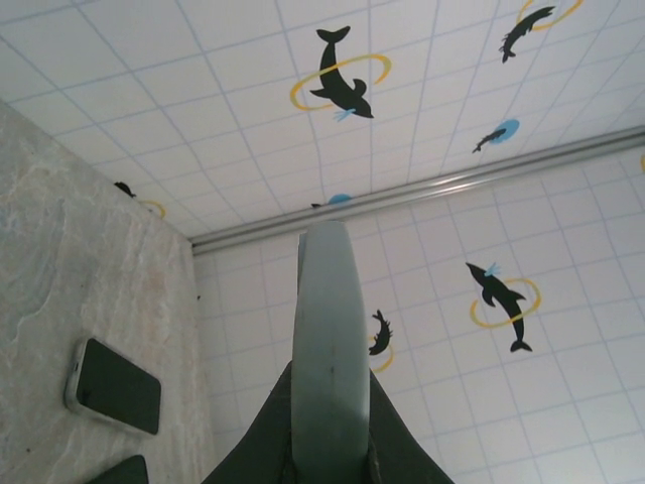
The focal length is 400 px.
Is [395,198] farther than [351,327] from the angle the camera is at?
Yes

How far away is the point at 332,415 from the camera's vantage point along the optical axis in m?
0.06

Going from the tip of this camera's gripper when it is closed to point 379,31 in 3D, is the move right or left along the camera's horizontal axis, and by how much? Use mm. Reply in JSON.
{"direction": "right", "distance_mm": 62}

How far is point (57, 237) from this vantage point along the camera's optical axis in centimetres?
40.4

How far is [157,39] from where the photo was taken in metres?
0.38

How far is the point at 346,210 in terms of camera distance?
0.80 m

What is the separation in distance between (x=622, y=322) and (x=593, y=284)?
3.08 inches

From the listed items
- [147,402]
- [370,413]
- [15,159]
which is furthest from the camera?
[147,402]

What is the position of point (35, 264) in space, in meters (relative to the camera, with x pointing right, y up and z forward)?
(-0.267, -0.019, 0.366)

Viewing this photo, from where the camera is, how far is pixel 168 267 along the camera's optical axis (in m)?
0.65

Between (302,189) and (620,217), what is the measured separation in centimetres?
61.7

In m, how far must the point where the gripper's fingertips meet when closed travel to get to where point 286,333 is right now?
0.69

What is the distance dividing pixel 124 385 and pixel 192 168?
31.2 centimetres

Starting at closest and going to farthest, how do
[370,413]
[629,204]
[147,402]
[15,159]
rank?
[370,413] < [15,159] < [147,402] < [629,204]

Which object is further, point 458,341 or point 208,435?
point 458,341

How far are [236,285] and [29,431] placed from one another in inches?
19.55

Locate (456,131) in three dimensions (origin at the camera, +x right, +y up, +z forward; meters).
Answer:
(0.223, 0.186, 0.652)

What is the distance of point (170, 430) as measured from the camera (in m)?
0.53

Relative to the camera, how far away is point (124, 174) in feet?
1.85

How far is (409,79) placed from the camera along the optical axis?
50.9 centimetres

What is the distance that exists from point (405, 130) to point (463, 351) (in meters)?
0.41

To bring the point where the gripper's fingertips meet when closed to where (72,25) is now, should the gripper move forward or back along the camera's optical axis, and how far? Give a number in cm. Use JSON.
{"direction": "forward", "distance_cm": 24.9}

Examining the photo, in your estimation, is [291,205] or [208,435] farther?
[291,205]

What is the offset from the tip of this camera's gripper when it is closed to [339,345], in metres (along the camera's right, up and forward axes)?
(0.002, 0.016, -0.029)

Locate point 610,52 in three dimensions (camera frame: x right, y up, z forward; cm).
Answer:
(40.4, 26.7, 54.7)

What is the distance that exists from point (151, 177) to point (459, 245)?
0.57 meters

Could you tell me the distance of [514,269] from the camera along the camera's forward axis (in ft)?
2.47
